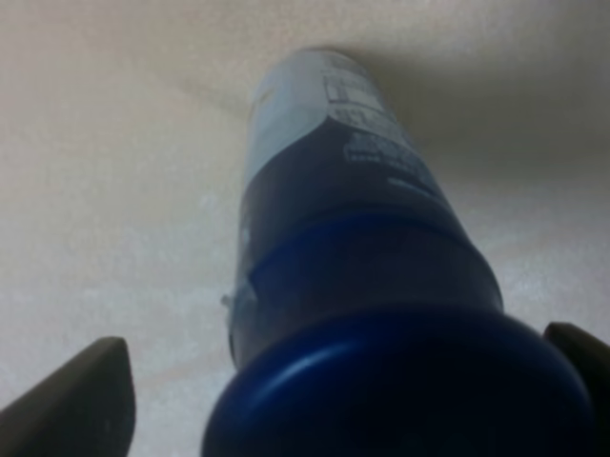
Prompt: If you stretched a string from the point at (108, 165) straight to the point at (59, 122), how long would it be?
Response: A straight line from the point at (108, 165) to the point at (59, 122) would be 2.5 cm long.

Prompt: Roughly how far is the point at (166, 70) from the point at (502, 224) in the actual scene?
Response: The direct distance between the point at (166, 70) and the point at (502, 224) works out to 15.9 cm.

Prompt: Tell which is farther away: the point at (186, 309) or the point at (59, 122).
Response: Of the pair the point at (186, 309) and the point at (59, 122), the one farther out is the point at (186, 309).

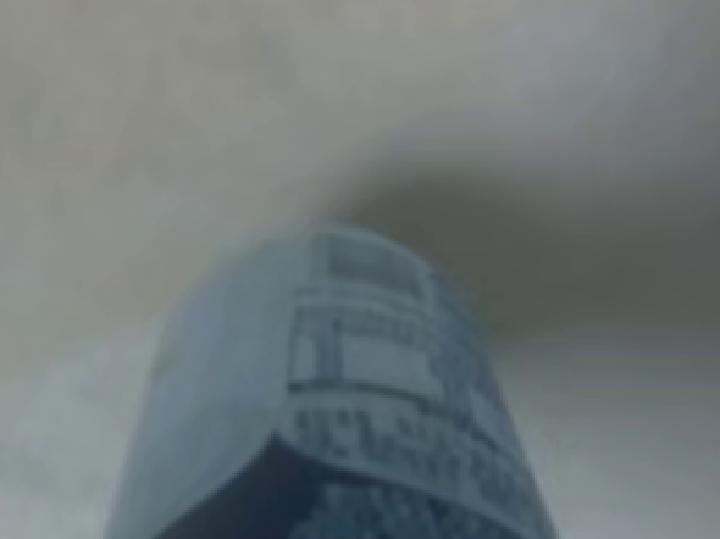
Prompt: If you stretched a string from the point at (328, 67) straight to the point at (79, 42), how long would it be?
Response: A straight line from the point at (328, 67) to the point at (79, 42) would be 4.9 cm long.

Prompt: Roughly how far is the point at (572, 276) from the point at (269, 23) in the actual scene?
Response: The direct distance between the point at (572, 276) and the point at (269, 23) works out to 8.1 cm.

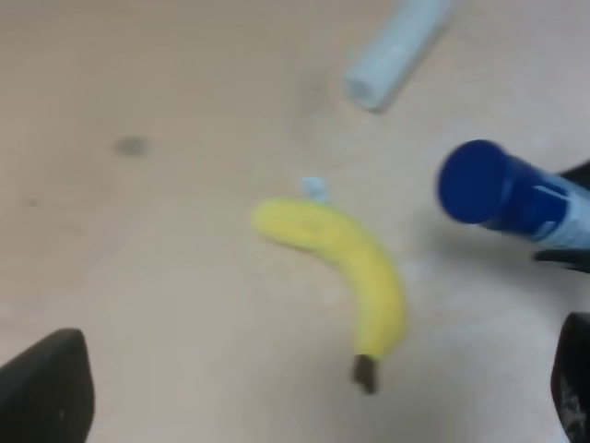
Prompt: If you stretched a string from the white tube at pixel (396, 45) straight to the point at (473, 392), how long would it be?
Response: A straight line from the white tube at pixel (396, 45) to the point at (473, 392) would be 35.1 cm long.

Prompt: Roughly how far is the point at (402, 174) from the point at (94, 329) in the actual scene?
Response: The direct distance between the point at (402, 174) and the point at (94, 329) works out to 32.9 cm.

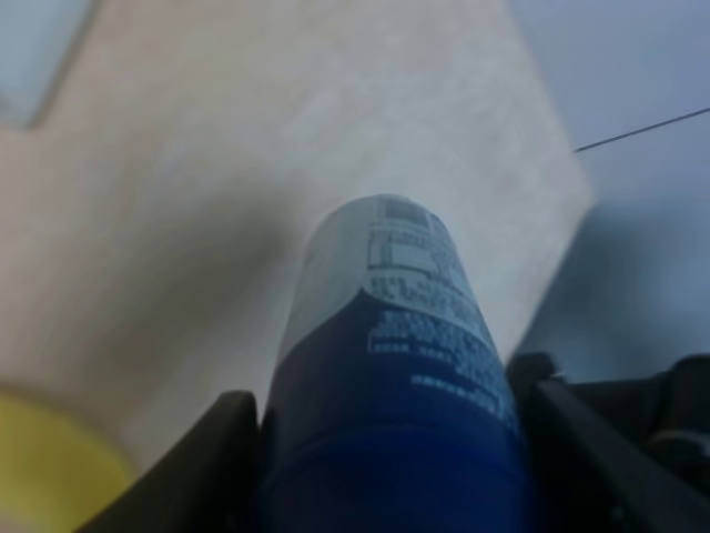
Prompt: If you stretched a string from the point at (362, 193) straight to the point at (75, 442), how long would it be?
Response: A straight line from the point at (362, 193) to the point at (75, 442) would be 27.1 cm long.

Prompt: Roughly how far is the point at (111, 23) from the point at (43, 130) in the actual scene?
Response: The direct distance between the point at (111, 23) and the point at (43, 130) works out to 8.1 cm.

